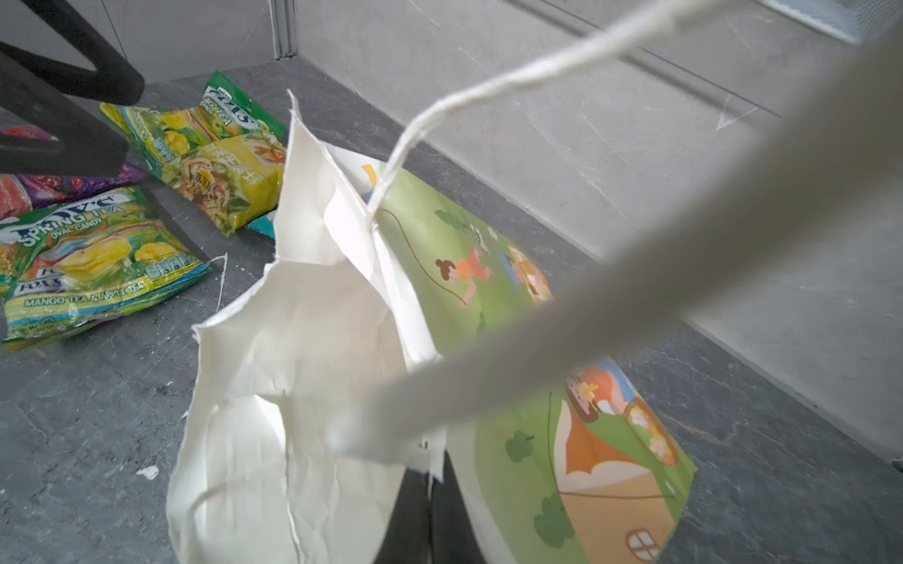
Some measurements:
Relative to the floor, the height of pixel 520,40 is 7.0 inches.
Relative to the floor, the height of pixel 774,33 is 10.6 inches.
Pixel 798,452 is 0.0 inches above the floor.
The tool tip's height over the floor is 7.5 inches.
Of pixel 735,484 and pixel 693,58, pixel 735,484 is lower.
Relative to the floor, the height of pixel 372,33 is 3.6 inches.
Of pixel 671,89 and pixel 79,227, pixel 79,227 is lower.
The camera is 11.6 inches above the floor.
